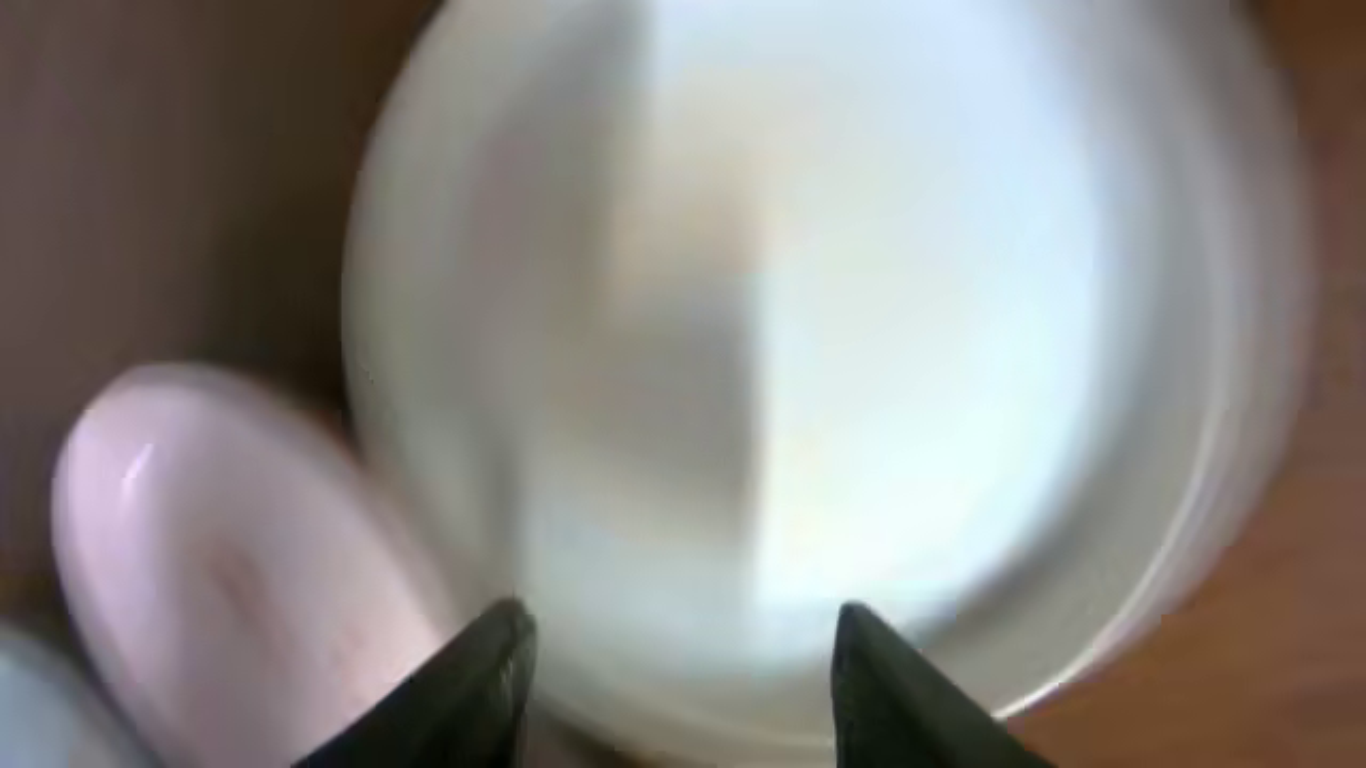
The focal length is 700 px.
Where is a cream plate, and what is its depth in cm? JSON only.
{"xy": [856, 340], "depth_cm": 15.7}
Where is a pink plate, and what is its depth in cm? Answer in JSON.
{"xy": [184, 542], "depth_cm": 26.8}
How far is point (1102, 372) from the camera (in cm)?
13.7
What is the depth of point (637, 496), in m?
0.191
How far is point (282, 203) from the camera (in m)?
0.245
